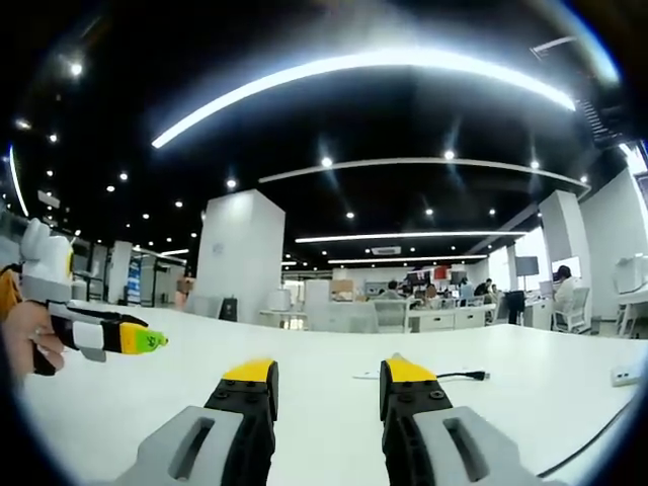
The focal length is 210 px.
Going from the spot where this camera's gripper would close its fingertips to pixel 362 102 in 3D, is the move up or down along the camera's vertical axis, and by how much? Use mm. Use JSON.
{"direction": "up", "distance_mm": 1738}

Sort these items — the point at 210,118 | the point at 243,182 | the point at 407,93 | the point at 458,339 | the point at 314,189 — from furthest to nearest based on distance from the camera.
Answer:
1. the point at 314,189
2. the point at 243,182
3. the point at 210,118
4. the point at 407,93
5. the point at 458,339

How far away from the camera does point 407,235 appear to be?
15.944ft

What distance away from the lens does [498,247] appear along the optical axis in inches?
200.43

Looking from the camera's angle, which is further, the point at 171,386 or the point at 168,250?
the point at 168,250

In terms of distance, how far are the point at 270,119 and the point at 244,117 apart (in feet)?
1.073

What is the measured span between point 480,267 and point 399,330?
5.246 metres

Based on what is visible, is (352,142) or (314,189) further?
(314,189)

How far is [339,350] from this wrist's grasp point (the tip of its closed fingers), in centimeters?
58.8

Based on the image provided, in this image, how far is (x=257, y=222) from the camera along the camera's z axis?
9.938 feet

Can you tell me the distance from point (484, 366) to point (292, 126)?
9.079ft

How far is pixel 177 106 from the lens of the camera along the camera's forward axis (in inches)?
60.02

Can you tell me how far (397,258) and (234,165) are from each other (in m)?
4.188

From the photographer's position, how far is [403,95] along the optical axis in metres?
1.692

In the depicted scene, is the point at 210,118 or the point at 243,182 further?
the point at 243,182

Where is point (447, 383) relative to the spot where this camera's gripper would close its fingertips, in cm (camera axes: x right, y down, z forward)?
(22.0, 18.8, 18.5)

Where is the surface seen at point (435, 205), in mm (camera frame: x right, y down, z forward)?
(2256, -1077, 3945)

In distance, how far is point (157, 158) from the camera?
234.5cm

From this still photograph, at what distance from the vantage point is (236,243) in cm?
282.5

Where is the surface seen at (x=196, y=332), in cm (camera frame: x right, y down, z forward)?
(-55.2, 32.1, 74.9)

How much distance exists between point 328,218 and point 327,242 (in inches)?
26.25

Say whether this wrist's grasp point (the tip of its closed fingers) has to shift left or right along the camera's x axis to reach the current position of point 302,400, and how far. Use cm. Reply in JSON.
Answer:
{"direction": "left", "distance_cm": 5.2}

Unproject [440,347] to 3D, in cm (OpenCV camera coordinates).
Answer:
(37.5, 29.9, 58.9)

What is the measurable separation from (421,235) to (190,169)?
16.371 ft

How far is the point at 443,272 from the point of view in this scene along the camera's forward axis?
5.507 metres

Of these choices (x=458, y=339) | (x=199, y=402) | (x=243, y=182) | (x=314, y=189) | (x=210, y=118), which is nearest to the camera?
(x=199, y=402)

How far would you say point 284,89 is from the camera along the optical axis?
1693mm
